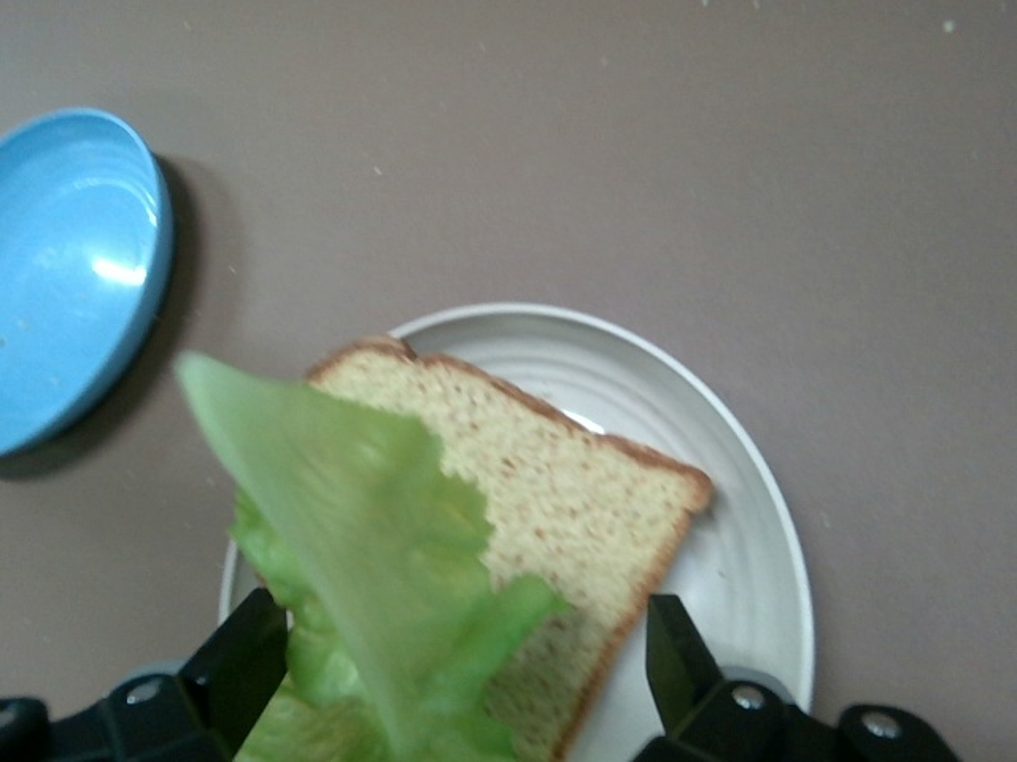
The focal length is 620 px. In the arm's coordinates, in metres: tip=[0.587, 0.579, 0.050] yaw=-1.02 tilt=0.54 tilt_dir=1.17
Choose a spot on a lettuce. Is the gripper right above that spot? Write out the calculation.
Lettuce: pixel (366, 540)
Where the gripper would land: (472, 607)
Offset right in the image: about -0.004 m
Offset up in the image: about 0.014 m
Image right, in the arm's axes = (cos(yaw), sin(yaw)) = (cos(-1.02), sin(-1.02)) = (0.523, -0.852)
Image up, in the arm's axes = (-sin(yaw), cos(yaw)) = (0.852, 0.523)
Move = offset right * image right + offset up * image up = -0.004 * (0.523, -0.852) + 0.014 * (0.852, 0.523) = (0.010, 0.011) m
Goal = tip + move = (0.587, 0.579) + (0.010, 0.011) = (0.597, 0.590) m
Length of the move = sqrt(0.010^2 + 0.011^2) = 0.015 m
Lined up (within 0.02 m)? 0.015 < 0.02, so yes
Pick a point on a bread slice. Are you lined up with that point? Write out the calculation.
Bread slice: pixel (591, 508)
Where the gripper would land: (472, 607)
Offset right in the image: about 0.028 m
Offset up in the image: about 0.028 m
Image right, in the arm's axes = (cos(yaw), sin(yaw)) = (cos(-1.02), sin(-1.02)) = (0.523, -0.852)
Image up, in the arm's axes = (-sin(yaw), cos(yaw)) = (0.852, 0.523)
Move = offset right * image right + offset up * image up = 0.028 * (0.523, -0.852) + 0.028 * (0.852, 0.523) = (0.038, -0.009) m
Goal = tip + move = (0.587, 0.579) + (0.038, -0.009) = (0.625, 0.570) m
Length of the move = sqrt(0.038^2 + (-0.009)^2) = 0.039 m
Lined up (within 0.02 m)? 0.039 >= 0.02, so no
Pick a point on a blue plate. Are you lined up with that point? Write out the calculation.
Blue plate: pixel (86, 218)
Where the gripper would land: (472, 607)
Offset right in the image: about -0.256 m
Offset up in the image: about 0.206 m
Image right, in the arm's axes = (cos(yaw), sin(yaw)) = (cos(-1.02), sin(-1.02)) = (0.523, -0.852)
Image up, in the arm's axes = (-sin(yaw), cos(yaw)) = (0.852, 0.523)
Move = offset right * image right + offset up * image up = -0.256 * (0.523, -0.852) + 0.206 * (0.852, 0.523) = (0.042, 0.326) m
Goal = tip + move = (0.587, 0.579) + (0.042, 0.326) = (0.629, 0.905) m
Length of the move = sqrt(0.042^2 + 0.326^2) = 0.329 m
Lined up (within 0.02 m)? 0.329 >= 0.02, so no
